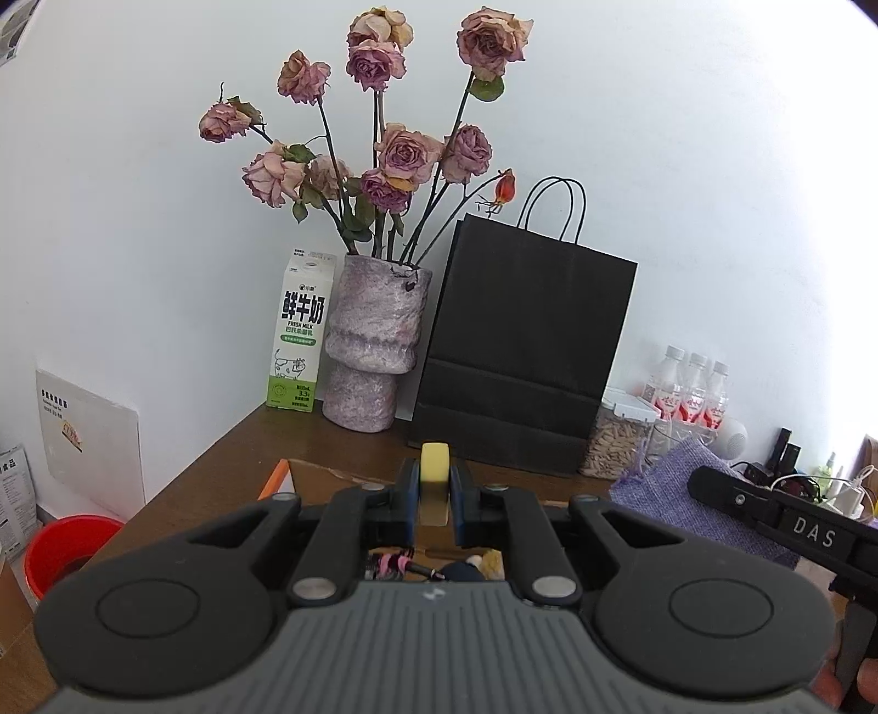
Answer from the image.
Would the cardboard box at (285,475) sit on the right once the photo is rotated through 180 degrees?
yes

Which way would a fan aimed from the small yellow block at (435,475) at the purple woven pouch at (681,494) push the air, left or right as seen by the camera?
right

If you had to point to where the purple woven pouch at (681,494) isn't, would you point left or right of centre?
left

